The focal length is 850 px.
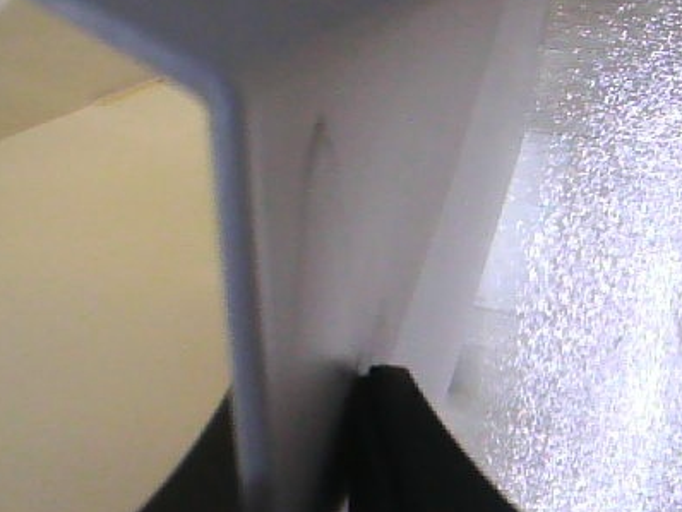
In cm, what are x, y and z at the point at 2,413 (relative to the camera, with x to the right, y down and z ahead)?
(-10.7, 5.0, 27.0)

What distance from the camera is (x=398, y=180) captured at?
0.12 metres

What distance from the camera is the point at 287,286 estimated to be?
79 millimetres

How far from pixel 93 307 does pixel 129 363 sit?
41mm

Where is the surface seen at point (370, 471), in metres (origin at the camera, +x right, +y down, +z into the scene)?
(0.004, 0.026, 0.103)

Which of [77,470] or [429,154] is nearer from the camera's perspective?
[429,154]

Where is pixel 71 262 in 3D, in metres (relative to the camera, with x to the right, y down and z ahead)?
(-0.116, 0.003, 0.363)

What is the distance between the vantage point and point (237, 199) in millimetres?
66

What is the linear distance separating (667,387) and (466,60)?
493 mm

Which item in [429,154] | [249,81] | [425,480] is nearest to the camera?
[249,81]

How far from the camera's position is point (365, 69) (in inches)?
3.39

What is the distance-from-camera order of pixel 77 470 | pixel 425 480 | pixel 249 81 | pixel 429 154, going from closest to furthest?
pixel 249 81
pixel 425 480
pixel 429 154
pixel 77 470

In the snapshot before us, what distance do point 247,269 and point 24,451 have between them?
21.3 centimetres

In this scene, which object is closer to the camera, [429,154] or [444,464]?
[444,464]

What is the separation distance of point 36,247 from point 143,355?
8.9 cm

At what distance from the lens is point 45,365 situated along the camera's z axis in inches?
11.70

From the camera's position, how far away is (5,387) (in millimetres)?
282

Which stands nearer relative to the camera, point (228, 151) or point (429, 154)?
point (228, 151)

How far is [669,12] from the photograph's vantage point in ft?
1.81

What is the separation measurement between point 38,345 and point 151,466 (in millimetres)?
60

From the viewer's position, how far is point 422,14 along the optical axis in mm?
101

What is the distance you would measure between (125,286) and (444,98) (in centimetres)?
25.5

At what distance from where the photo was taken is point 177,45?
0.07 metres
